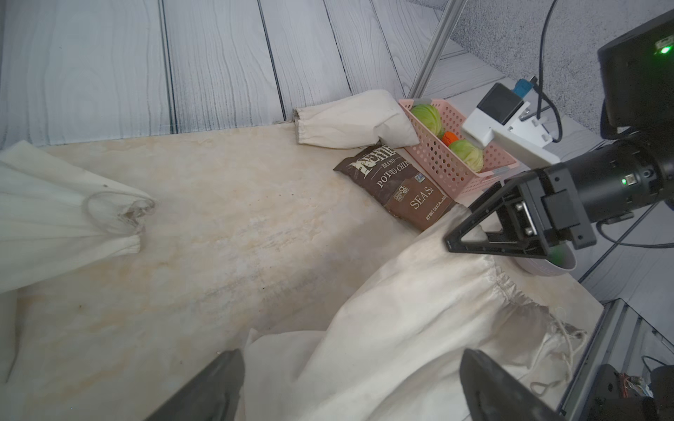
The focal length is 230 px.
gripper approach offset of the brown chip packet @ column 377, row 168 - 41.7 centimetres
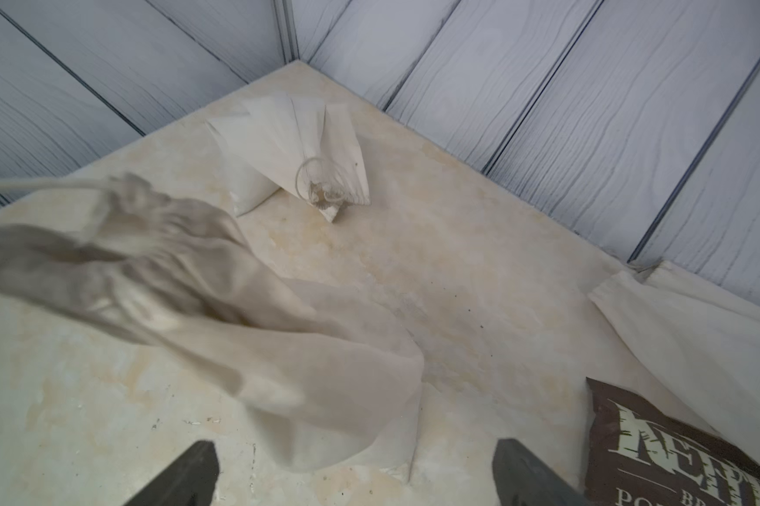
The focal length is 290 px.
gripper approach offset of the brown chip packet @ column 664, row 472 - 9.4 centimetres
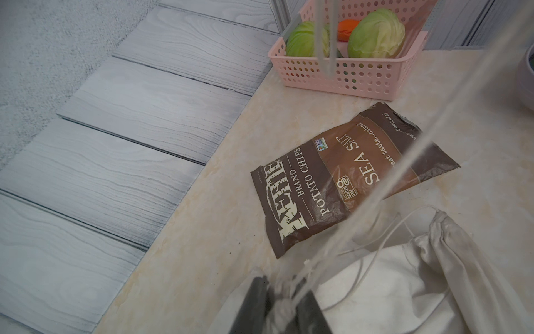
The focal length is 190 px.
gripper approach offset of the brown chip packet @ column 316, row 183 - 17.7 centimetres
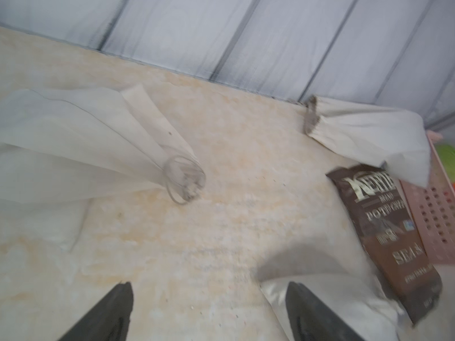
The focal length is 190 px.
gripper approach offset of the brown chip packet @ column 388, row 233 - 21.7 centimetres
